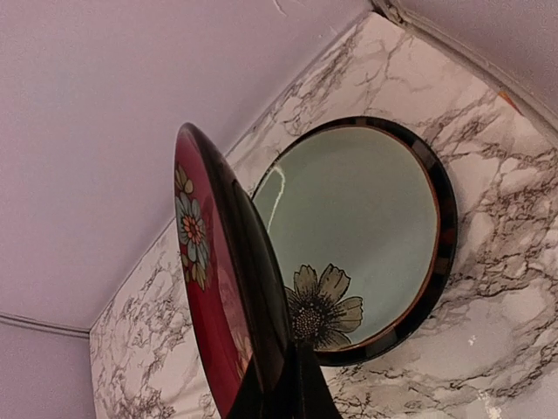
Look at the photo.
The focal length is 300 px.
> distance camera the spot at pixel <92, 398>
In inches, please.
28.3 inches
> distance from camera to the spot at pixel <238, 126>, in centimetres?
44.5 centimetres
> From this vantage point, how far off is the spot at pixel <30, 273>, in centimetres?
56.2 centimetres
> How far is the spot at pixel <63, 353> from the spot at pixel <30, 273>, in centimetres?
38.8 centimetres
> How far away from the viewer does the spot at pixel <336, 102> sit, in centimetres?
32.6 centimetres
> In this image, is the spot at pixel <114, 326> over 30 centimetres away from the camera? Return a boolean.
True
